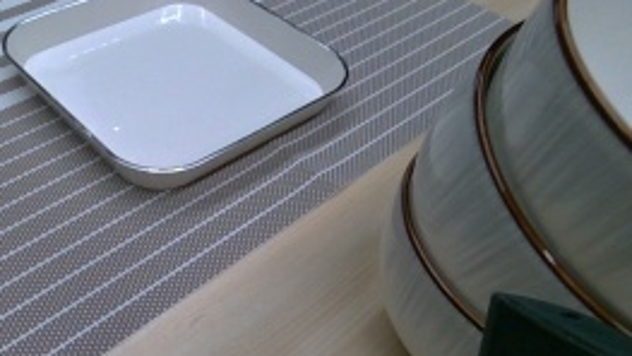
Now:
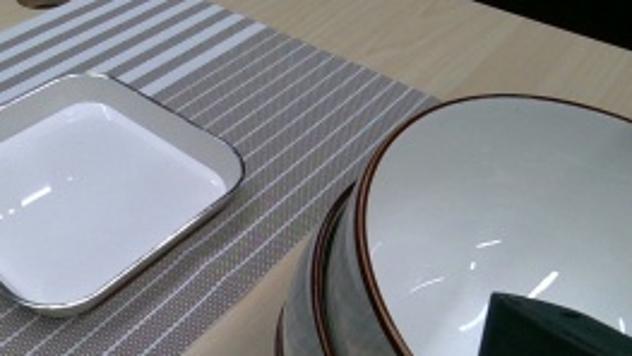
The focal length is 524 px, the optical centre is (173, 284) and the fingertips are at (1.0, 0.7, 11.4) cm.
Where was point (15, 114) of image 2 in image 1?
[113, 4]
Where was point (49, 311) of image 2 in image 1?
[145, 179]
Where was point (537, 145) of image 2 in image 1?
out of view
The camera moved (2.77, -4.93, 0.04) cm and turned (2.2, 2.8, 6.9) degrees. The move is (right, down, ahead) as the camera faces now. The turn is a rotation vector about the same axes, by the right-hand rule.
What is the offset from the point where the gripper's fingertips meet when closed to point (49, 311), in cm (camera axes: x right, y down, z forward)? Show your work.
In image 1: (145, 179)
Lens distortion: small
Corrected for the turn = (145, 179) rotated by (-2.2, -2.8, -6.9) degrees = (108, 205)
Shift in y = 205 − 311 = -106 px
Pixels from centre = 205 − 284 = -79 px
Depth = (focal length × move down − pixels from centre × move ahead) / shift = (524 × (-4.93) − (-79) × 0.04) / (-106) = (-2583.32 − (-3.16)) / (-106) = -2580.16 / (-106) = 24.3 cm
Right of the camera = (x − centre x) × depth / focal length = (49 − 173) × 24.3 / 524 = -5.8 cm
Down from the camera = (y − centre y) × depth / focal length = (311 − 284) × 24.3 / 524 = 1.3 cm
From the fingertips = (right, down, depth) − fingertips = (-5.8, 1.3, 24.3) − (1.0, 0.7, 11.4) = (-6.8, 0.6, 12.9) cm
Between the fingers? no
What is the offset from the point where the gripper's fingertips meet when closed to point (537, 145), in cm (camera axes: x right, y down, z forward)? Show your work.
In image 1: out of view, so can't triangulate
Depth by eye ≈ 14.8 cm
Right of the camera = (x − centre x) × depth / focal length = (537 − 173) × 14.8 / 524 = 10.3 cm
Down from the camera = (y − centre y) × depth / focal length = (145 − 284) × 14.8 / 524 = -3.9 cm
From the fingertips = (right, down, depth) − fingertips = (10.3, -3.9, 14.8) − (1.0, 0.7, 11.4) = (9.3, -4.6, 3.4) cm
Between the fingers? no
